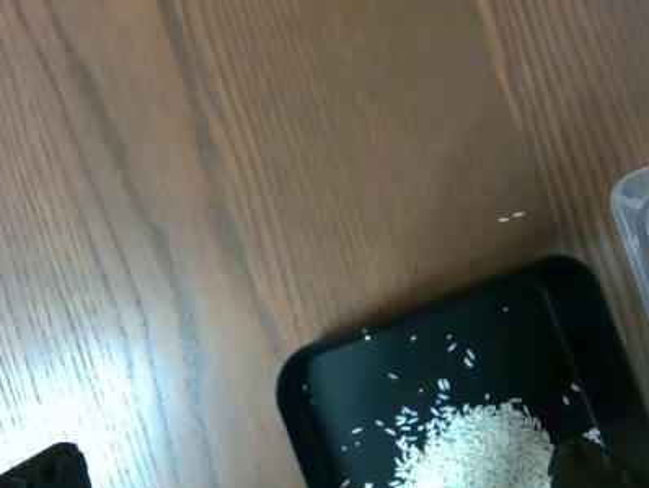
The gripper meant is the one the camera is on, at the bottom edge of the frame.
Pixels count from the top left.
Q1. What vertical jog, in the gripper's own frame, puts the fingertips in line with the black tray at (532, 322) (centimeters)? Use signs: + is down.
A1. 9.1

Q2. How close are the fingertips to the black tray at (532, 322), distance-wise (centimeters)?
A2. 26.1

